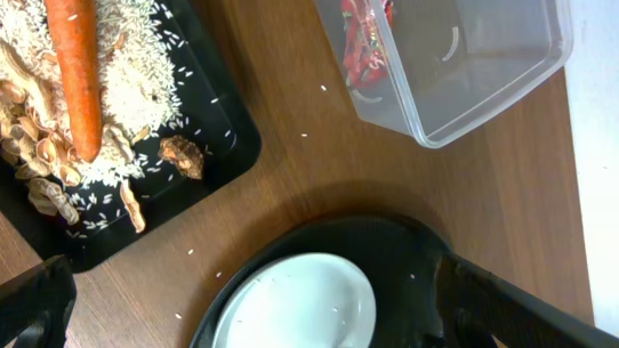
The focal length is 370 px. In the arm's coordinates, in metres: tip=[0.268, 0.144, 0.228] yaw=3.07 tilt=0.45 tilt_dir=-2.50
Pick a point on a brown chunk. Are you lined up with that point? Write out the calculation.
Brown chunk: pixel (181, 152)
Where the gripper would land: (159, 139)
Error right in the image: about 0.016 m
Error up in the image: about -0.010 m
Image right, in the arm's axes = (cos(yaw), sin(yaw)) = (cos(3.07), sin(3.07)) = (-0.997, 0.072)
Image up, in the arm's axes = (-sin(yaw), cos(yaw)) = (-0.072, -0.997)
Move = error right * image right + error up * image up = 0.016 * (-0.997, 0.072) + (-0.010) * (-0.072, -0.997) = (-0.015, 0.011) m
Target = tip + move = (0.268, 0.144) + (-0.015, 0.011) = (0.253, 0.155) m
Distance to move = sqrt((-0.015)^2 + 0.011^2) = 0.019 m
Lined up (within 0.02 m)? 0.019 < 0.02, so yes
